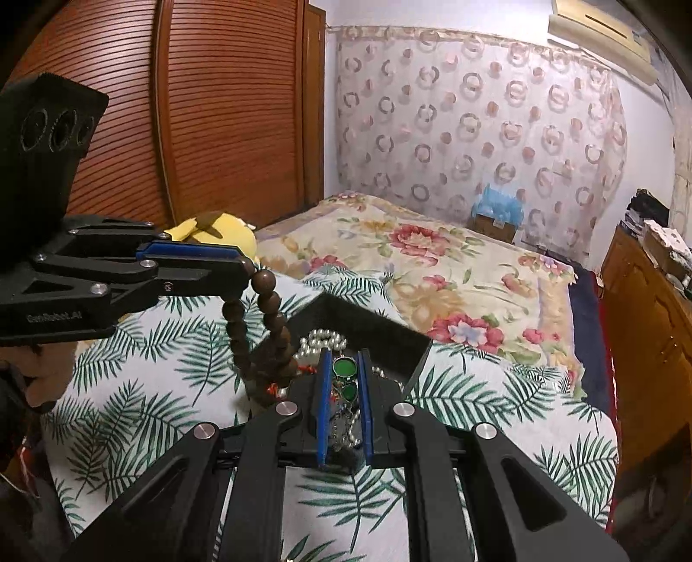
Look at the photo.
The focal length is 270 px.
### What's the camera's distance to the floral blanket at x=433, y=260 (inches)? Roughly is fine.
39 in

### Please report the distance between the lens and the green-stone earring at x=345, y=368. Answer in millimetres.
116 mm

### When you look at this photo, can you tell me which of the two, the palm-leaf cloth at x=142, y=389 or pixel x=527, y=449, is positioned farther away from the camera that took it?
The palm-leaf cloth at x=142, y=389

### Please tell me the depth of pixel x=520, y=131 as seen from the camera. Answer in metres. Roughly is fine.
1.27 m

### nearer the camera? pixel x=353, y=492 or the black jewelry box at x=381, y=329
Pixel x=353, y=492

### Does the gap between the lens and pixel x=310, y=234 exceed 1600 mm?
Nope

